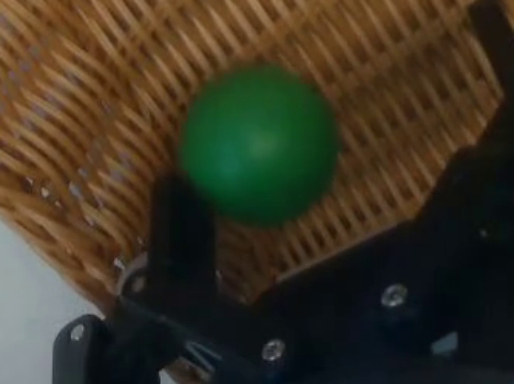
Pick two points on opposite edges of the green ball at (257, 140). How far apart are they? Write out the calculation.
True span ≈ 4.4 cm
Edges: (206, 85), (314, 202)
Span in pixels = sqrt((314 - 206)^2 + (202 - 85)^2) = 159 px
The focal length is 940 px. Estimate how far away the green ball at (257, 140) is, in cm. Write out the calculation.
Depth = focal length * true span / span in pixels = 940 * 4.4 / 159 = 26.0 cm
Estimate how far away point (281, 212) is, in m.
0.26
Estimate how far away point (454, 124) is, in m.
0.29
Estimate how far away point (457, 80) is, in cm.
28.0
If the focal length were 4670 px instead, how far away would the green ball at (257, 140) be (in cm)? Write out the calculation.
Depth = focal length * true span / span in pixels = 4670 * 4.4 / 159 = 129.2 cm
